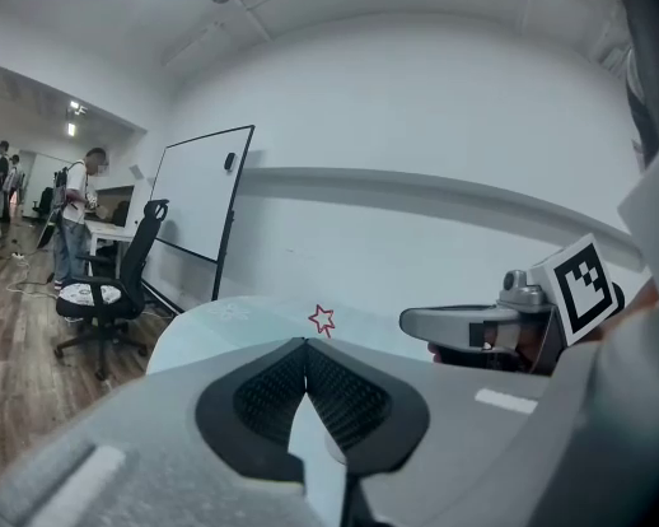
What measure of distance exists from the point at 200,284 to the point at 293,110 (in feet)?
5.300

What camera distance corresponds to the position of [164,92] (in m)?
1.518

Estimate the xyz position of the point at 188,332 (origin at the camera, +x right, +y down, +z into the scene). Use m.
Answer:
(-0.365, 0.194, 0.419)

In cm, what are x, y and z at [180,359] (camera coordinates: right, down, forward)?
(-30.2, 21.0, 31.0)

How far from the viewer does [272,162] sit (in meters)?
1.106

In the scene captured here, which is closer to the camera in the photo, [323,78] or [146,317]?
[323,78]

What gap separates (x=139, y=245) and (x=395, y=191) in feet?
5.513

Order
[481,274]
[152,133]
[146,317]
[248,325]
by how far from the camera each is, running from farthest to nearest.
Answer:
[152,133] → [146,317] → [481,274] → [248,325]

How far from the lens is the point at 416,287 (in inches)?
39.21

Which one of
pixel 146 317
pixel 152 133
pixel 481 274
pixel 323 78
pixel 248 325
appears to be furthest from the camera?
pixel 152 133

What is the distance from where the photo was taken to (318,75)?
1028 mm

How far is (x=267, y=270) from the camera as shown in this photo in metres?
1.272

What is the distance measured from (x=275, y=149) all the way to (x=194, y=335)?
117.5 centimetres

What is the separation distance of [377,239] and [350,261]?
194mm

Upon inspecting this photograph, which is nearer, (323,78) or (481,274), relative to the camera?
(481,274)

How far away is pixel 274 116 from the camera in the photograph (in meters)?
1.125

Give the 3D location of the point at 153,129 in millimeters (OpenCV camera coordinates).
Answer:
(-2421, -1857, 1625)

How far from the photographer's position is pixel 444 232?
954mm

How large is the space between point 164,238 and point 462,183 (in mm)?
2047

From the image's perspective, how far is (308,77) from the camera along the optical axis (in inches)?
41.42

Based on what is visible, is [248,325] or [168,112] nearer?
[248,325]

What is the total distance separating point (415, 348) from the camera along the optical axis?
691mm

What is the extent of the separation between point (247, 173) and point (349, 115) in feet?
2.766
